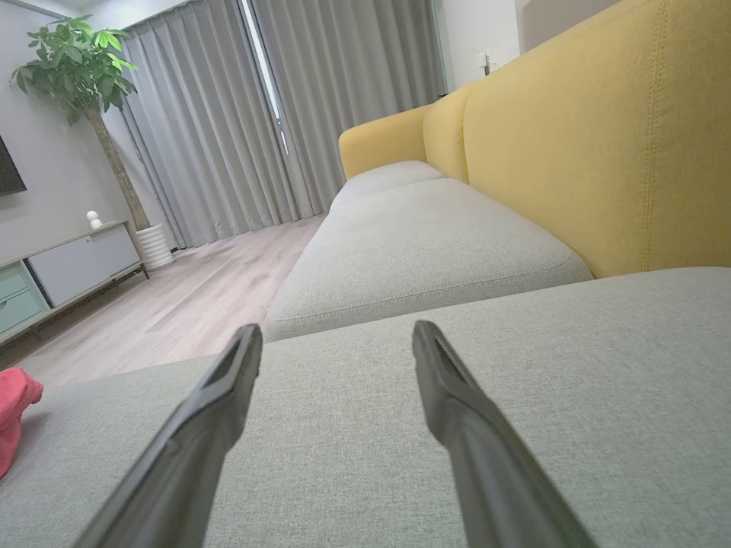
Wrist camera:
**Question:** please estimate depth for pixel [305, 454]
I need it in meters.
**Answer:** 0.25 m

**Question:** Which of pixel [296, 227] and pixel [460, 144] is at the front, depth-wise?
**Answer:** pixel [460, 144]

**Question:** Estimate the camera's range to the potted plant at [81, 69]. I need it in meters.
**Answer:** 2.57 m

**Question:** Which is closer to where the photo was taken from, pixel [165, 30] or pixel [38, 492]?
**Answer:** pixel [38, 492]

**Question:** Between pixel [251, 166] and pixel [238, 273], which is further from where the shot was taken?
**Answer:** pixel [251, 166]

